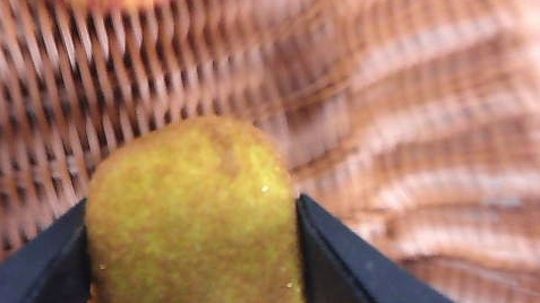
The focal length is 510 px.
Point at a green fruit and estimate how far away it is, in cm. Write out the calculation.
Pixel: (193, 217)
Endpoints: (90, 252), (296, 234)
Apparent size = √((296 - 90)² + (252 - 234)²) = 207 px
Physical size ≈ 4.5 cm
Depth = focal length × physical size / apparent size = 510 × 4.5 / 207 = 11.1 cm
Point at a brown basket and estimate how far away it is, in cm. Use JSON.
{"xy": [371, 19], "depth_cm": 15.4}
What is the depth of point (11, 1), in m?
0.162
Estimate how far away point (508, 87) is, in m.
0.124
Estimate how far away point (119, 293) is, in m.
0.107
